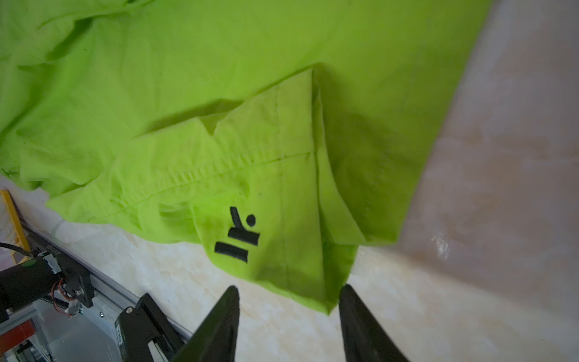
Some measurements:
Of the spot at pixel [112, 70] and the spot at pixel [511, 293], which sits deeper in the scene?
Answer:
the spot at pixel [112, 70]
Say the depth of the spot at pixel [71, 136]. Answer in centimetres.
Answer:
20.2 centimetres
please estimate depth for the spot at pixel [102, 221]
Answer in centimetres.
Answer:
19.7 centimetres
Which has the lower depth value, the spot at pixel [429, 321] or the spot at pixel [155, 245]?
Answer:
the spot at pixel [429, 321]
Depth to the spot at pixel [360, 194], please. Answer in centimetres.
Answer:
10.7 centimetres
